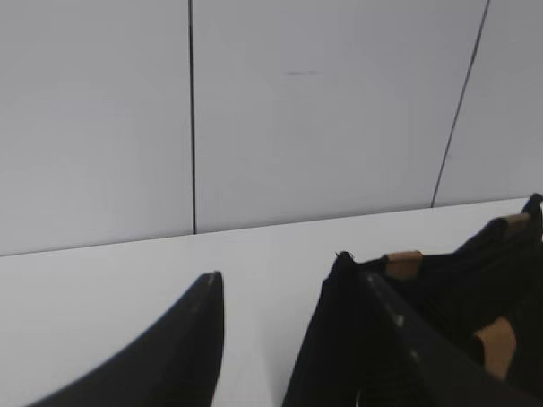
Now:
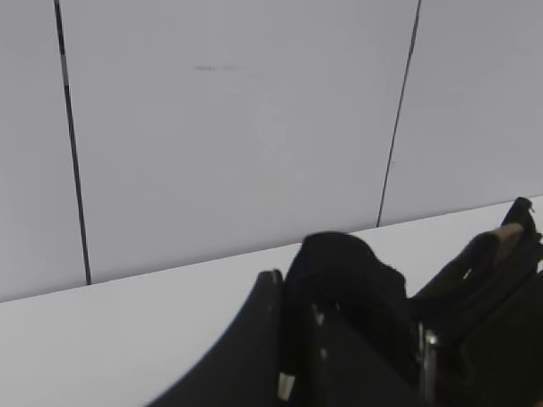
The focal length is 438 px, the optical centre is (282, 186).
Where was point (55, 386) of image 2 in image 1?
hidden
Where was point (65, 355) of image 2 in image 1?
hidden
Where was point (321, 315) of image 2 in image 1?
on the gripper
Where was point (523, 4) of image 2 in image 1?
out of view
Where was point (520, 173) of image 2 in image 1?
out of view
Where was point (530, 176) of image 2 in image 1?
out of view
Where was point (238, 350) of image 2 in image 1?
on the gripper
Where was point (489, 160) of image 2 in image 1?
out of view
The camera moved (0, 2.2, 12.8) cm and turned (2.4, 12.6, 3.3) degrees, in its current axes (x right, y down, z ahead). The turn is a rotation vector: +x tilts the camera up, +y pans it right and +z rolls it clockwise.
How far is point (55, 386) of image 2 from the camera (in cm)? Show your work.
Match in image 1: hidden, so can't triangulate
Depth by eye ≈ 35.1 cm
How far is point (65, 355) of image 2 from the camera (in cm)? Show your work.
Match in image 1: hidden, so can't triangulate
Depth by eye ≈ 38.1 cm
